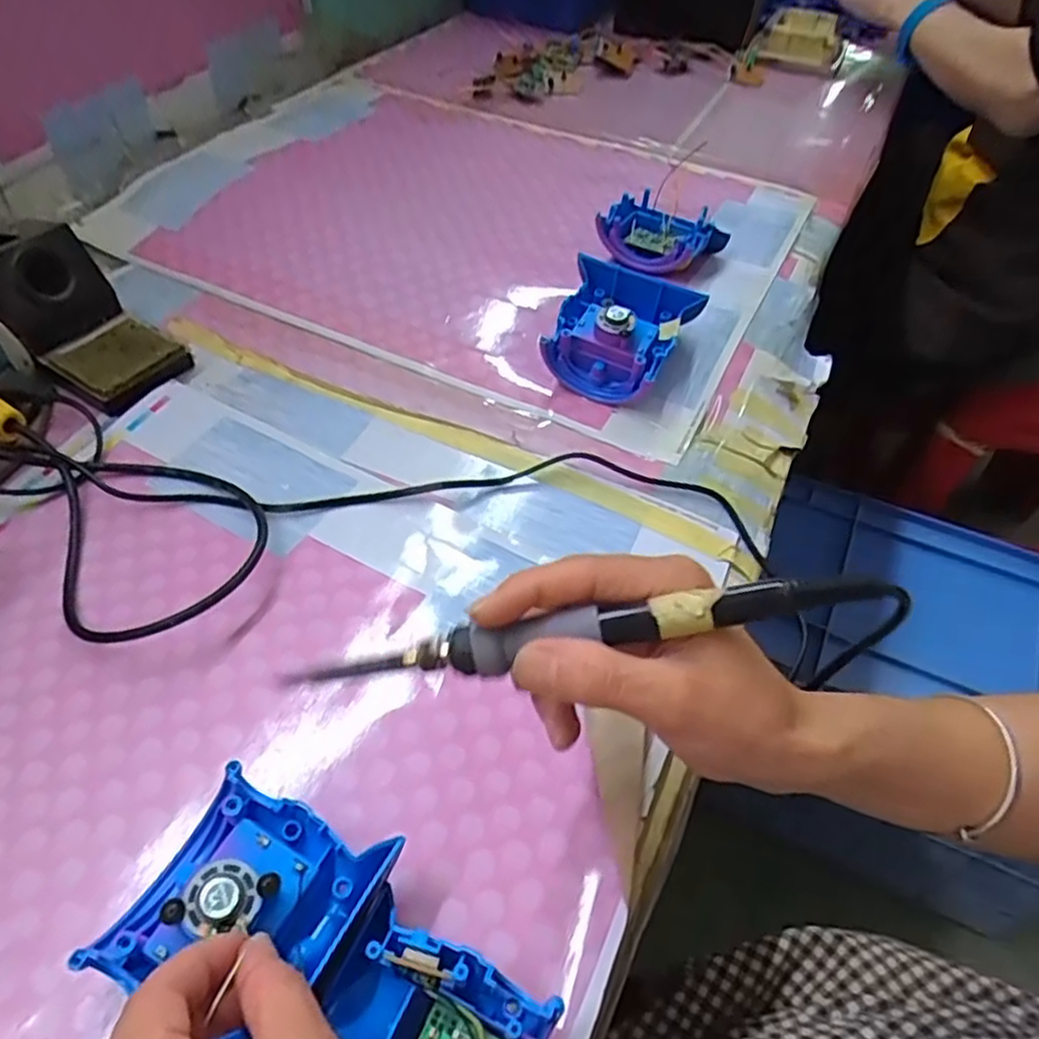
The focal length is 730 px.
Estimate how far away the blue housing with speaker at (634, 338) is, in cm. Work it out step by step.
Opposite edges: (644, 274), (588, 399)
Physical size ~ 9.5 cm
Size in pixels = sqrt((644 - 588)**2 + (399 - 274)**2) = 137 px
Depth = focal length * physical size / size in pixels = 730 * 9.5 / 137 = 50.6 cm
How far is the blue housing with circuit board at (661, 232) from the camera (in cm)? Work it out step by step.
Opposite edges: (597, 213), (717, 253)
Physical size ~ 10.0 cm
Size in pixels = sqrt((717 - 597)**2 + (253 - 213)**2) = 126 px
Depth = focal length * physical size / size in pixels = 730 * 10.0 / 126 = 57.9 cm
